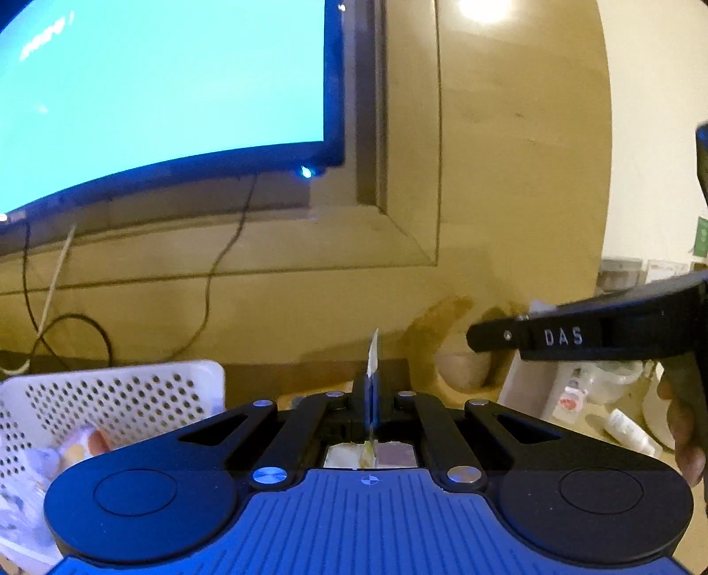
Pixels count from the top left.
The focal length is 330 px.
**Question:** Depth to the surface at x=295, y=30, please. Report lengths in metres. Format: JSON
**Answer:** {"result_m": 0.216}

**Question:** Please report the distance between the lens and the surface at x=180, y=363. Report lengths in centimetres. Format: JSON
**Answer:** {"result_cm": 25.6}

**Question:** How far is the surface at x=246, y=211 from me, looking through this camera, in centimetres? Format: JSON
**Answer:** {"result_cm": 32.6}

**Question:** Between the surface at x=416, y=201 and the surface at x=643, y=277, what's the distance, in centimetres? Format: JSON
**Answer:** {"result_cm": 45.1}

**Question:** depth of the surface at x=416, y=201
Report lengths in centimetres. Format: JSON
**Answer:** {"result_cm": 33.0}

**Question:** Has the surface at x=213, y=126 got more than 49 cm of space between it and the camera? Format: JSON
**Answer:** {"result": false}

